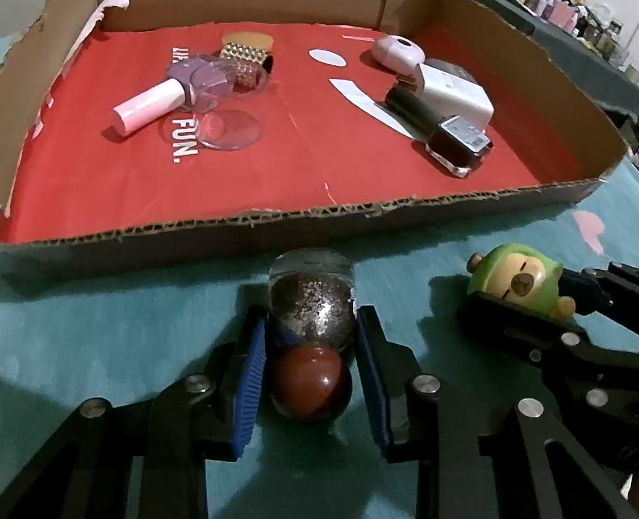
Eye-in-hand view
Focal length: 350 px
Between the point at (x=203, y=89) and the round dark-red cap at (x=311, y=388), which is further from where the shot was taken?
The point at (x=203, y=89)
Distance of the point at (x=333, y=103) from the lens? No need to be exact.
8 inches
Depth-wise, how much farther is the white box at (x=455, y=96) than the small glitter bottle at (x=311, y=303)? No need to be exact.
4 inches
distance from camera to the pink round case at (x=398, y=50)? No need to be exact.
10 inches
Report the depth value at the cardboard tray at (x=256, y=229). No need to be exact.
4 inches
Give me the range from the camera to the studded gold cap at (x=245, y=56). No need to be exact.
7 inches
